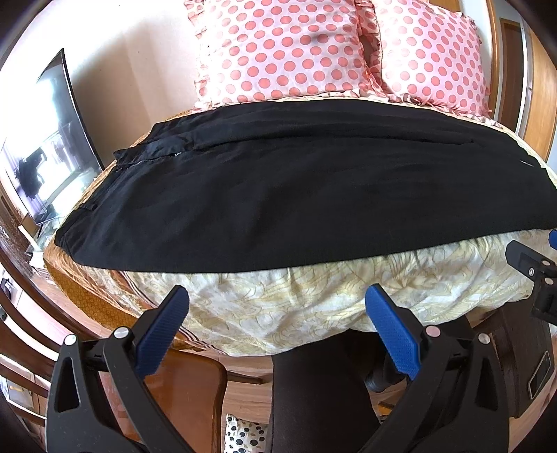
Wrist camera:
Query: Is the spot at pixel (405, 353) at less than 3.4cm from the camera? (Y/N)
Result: N.
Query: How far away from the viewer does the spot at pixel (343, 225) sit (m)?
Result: 0.147m, roughly.
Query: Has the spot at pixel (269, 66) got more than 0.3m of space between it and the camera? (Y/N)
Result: Y.
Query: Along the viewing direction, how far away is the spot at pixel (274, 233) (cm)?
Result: Close to 14.8cm.
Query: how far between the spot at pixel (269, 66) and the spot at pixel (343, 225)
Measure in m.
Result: Somewhere around 0.472m.
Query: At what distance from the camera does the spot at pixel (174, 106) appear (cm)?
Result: Estimated at 60.0cm.
